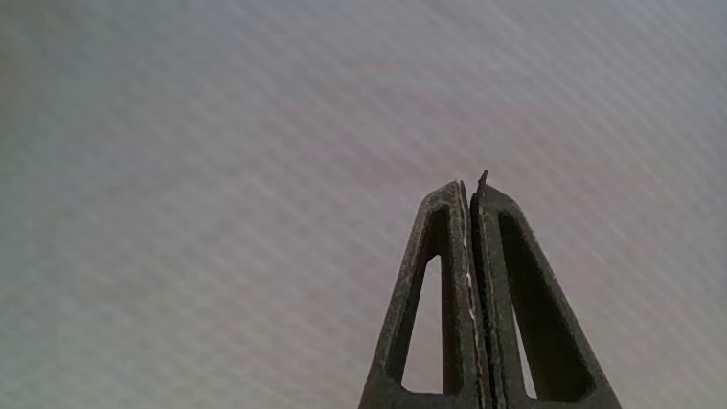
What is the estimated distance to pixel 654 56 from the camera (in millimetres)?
266

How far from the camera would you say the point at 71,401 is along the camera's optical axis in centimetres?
22.1

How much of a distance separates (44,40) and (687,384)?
0.292 meters

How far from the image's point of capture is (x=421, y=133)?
0.783 ft

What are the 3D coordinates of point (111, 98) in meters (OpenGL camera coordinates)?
(-0.084, 0.036, -0.219)

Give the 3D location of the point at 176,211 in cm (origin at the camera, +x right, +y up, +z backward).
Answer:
(-6.3, -0.3, -21.9)

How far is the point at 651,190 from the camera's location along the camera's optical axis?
0.259 meters

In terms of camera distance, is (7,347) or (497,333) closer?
(497,333)

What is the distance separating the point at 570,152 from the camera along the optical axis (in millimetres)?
252

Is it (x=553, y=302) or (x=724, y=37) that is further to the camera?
(x=724, y=37)

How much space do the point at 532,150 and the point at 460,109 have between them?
0.113 feet

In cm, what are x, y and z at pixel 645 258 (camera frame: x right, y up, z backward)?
(12.1, -2.3, -25.7)

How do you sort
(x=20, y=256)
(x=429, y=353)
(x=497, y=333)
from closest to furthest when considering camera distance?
(x=497, y=333), (x=20, y=256), (x=429, y=353)

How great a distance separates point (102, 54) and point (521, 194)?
0.161 m

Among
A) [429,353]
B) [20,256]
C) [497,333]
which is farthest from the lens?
[429,353]

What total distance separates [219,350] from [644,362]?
0.178 meters

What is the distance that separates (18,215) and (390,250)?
127 mm

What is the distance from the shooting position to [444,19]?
0.806ft

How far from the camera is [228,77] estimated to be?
225 mm

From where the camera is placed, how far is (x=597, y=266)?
0.252 metres

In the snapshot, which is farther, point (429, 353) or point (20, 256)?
point (429, 353)

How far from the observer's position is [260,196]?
0.223m

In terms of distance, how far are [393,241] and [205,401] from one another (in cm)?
8.9
